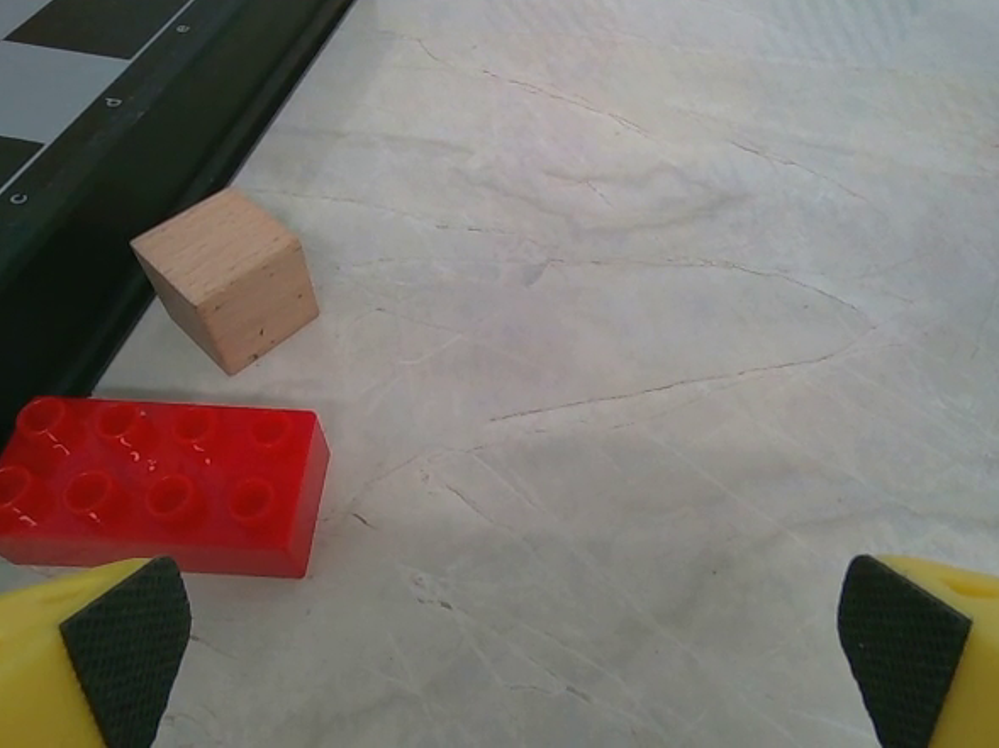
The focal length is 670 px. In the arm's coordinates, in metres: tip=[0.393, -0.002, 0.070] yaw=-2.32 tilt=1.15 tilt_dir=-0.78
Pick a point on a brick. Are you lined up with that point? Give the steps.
Brick: pixel (151, 484)
Spot straight below the gripper: (492, 683)
Offset right in the image ≈ -0.070 m
Offset up in the image ≈ 0.032 m
Image right, in the arm's axes = (cos(yaw), sin(yaw)) = (cos(-2.32), sin(-2.32)) = (-0.681, -0.732)
Image up, in the arm's axes = (-sin(yaw), cos(yaw)) = (0.732, -0.681)
Move = offset right × image right + offset up × image up = -0.070 × (-0.681, -0.732) + 0.032 × (0.732, -0.681) = (0.071, 0.029) m
New position = tip + move = (0.393, -0.002) + (0.071, 0.029) = (0.464, 0.027) m
Distance to move = √(0.071² + 0.029²) = 0.077 m
Lined up (within 0.02 m)? 0.077 ≥ 0.02, so no
